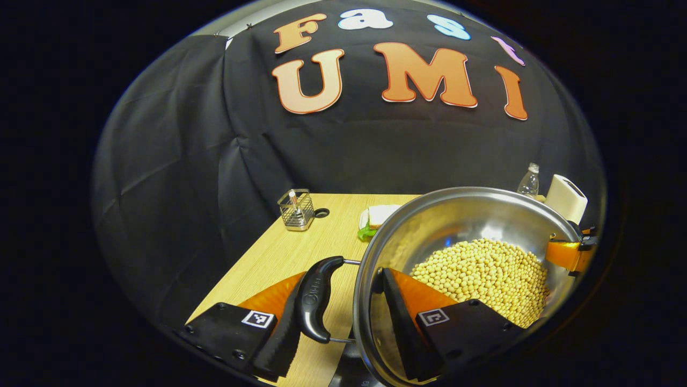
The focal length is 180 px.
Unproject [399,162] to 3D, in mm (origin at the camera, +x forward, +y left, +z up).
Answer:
(574, -200, 132)

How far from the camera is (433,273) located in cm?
15.4

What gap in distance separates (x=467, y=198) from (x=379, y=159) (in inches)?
17.69

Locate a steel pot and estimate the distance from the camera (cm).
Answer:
(456,215), 17.7 cm

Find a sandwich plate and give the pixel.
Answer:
(378,215)

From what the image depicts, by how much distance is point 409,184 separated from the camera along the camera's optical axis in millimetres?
613

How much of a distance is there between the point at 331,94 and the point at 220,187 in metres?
0.574

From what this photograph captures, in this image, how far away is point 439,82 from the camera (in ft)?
1.216

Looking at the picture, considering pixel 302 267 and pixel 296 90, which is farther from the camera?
pixel 296 90

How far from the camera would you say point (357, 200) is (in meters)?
0.624

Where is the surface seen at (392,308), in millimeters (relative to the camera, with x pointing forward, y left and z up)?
(79, -30, -78)

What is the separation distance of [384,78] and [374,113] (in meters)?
0.150

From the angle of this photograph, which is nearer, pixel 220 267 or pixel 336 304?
pixel 336 304

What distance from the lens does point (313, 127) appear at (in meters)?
0.583

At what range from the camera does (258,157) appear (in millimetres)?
669

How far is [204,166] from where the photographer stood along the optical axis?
47.9cm

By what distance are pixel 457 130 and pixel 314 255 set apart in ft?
1.993

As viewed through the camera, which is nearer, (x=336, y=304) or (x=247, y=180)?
(x=336, y=304)

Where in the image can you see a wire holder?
[296, 209]

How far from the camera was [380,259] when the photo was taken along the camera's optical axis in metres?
0.127
